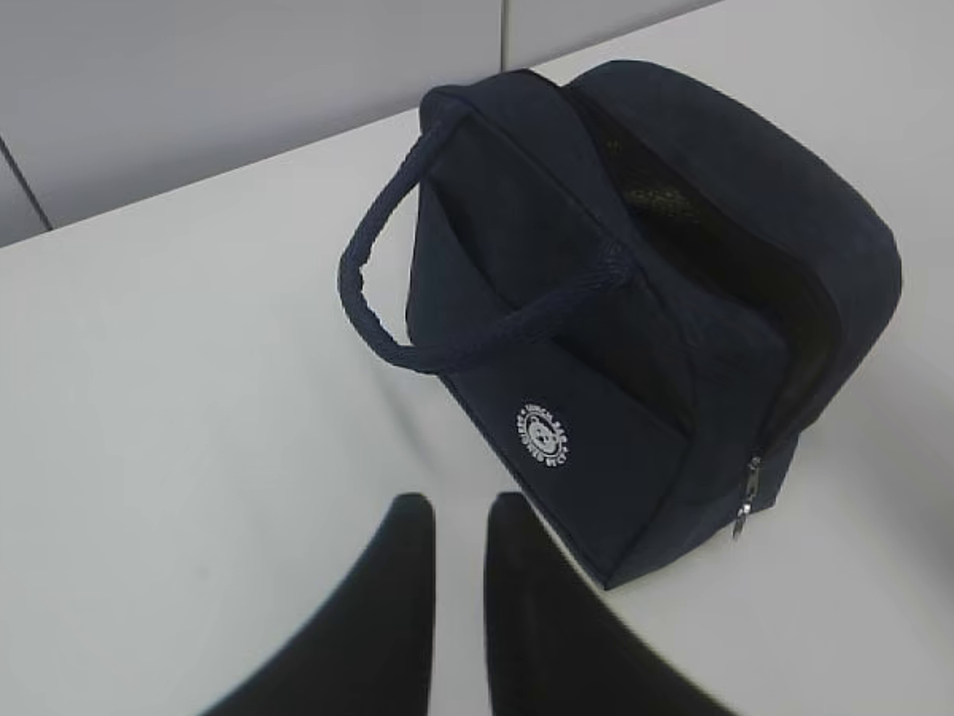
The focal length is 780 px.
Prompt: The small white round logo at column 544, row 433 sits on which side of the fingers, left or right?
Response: right

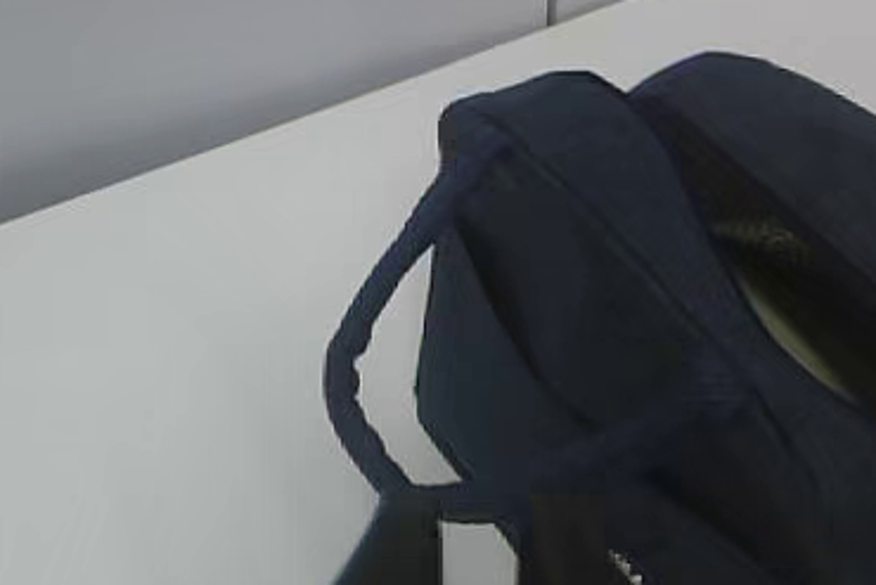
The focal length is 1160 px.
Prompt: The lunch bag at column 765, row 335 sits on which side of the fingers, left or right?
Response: right

